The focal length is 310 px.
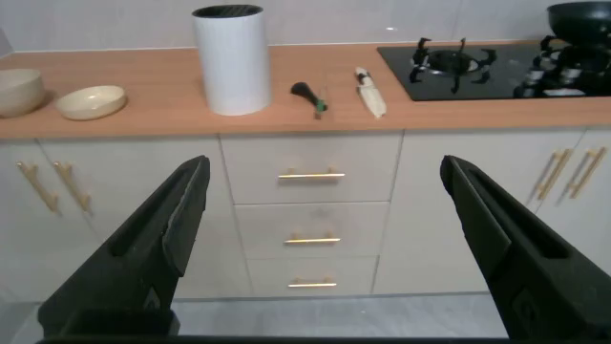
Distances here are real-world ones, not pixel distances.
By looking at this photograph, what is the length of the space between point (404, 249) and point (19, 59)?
1334 millimetres

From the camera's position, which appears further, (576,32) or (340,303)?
(340,303)

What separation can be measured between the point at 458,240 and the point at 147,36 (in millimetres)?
1170

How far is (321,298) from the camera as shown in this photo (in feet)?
3.55

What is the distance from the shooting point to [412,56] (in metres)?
0.90

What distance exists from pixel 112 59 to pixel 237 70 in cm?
65.4

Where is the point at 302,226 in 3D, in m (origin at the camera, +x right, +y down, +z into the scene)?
(-0.010, 0.141, 0.801)

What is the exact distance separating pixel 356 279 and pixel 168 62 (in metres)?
0.88

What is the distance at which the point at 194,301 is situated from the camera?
1.10m

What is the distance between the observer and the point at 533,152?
0.68 metres

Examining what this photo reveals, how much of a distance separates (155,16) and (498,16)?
1124 mm

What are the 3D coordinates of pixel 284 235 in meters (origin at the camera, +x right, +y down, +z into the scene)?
(-0.055, 0.167, 0.820)

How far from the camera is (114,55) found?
1021mm

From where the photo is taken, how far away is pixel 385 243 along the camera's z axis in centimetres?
85.8

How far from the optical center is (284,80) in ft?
2.52

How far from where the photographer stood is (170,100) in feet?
2.30

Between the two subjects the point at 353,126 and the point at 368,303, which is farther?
the point at 368,303

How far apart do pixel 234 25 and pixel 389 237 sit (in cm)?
63.3

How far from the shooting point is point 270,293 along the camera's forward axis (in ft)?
3.25

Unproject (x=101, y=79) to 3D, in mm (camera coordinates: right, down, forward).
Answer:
(-551, -248, 833)

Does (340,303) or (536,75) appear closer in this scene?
(536,75)
